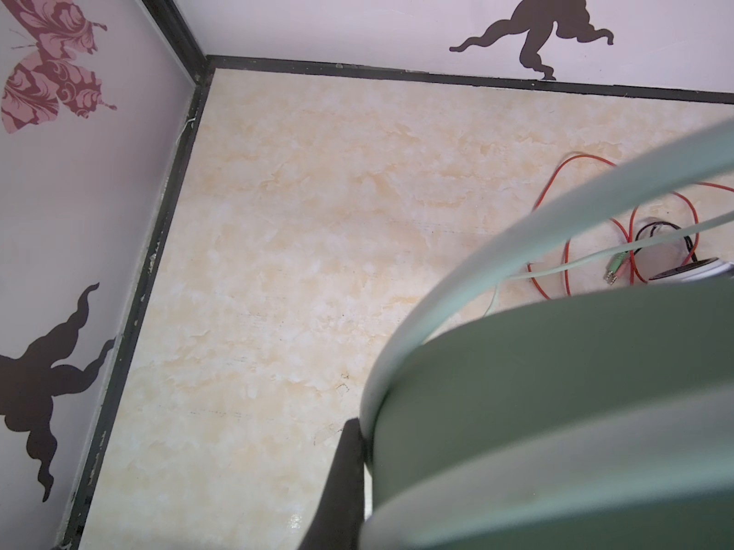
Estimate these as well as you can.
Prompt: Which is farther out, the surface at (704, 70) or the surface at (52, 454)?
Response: The surface at (704, 70) is further away.

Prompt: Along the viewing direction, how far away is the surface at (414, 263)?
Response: Looks like 44.4 centimetres.

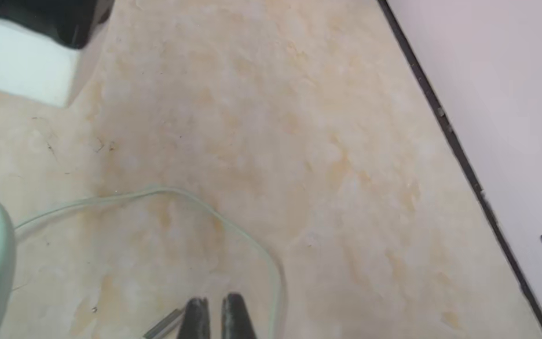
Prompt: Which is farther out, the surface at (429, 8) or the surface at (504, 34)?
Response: The surface at (429, 8) is further away.

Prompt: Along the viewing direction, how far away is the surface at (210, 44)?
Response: Looks like 49.6 centimetres.

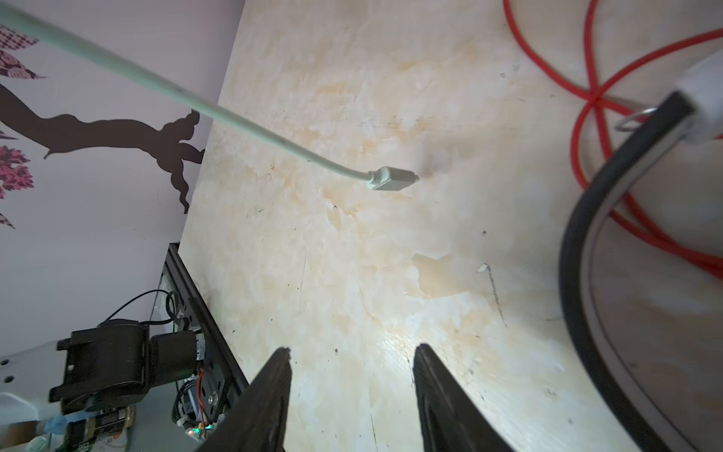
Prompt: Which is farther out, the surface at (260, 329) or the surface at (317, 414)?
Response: The surface at (260, 329) is further away.

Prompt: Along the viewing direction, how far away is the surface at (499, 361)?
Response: Looks like 14.8 centimetres.

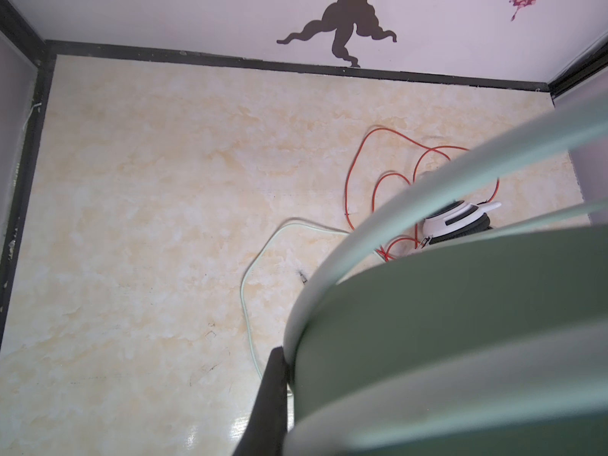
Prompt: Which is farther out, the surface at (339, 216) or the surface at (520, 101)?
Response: The surface at (520, 101) is further away.

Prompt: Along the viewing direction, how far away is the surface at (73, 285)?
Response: Looks like 37.6 centimetres.

